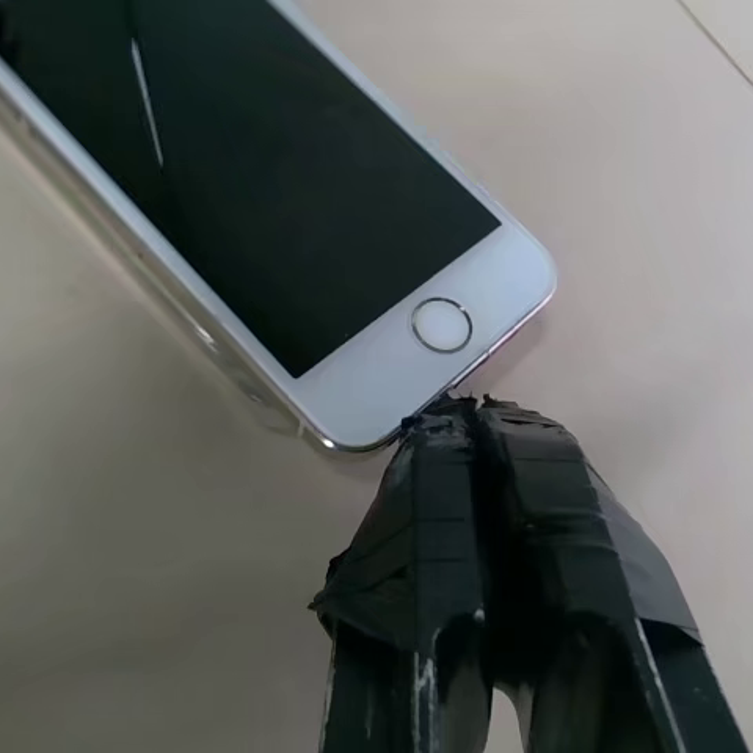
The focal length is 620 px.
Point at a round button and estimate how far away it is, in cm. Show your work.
Position in the image: (443, 325)
Opposite edges: (411, 326), (471, 326)
Apparent size = 471 - 411 = 60 px
True size ≈ 1.1 cm
Depth = focal length × true size / apparent size = 620 × 1.1 / 60 = 11.4 cm
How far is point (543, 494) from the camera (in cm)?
6.6
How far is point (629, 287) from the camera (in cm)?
14.0
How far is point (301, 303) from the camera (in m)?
0.105
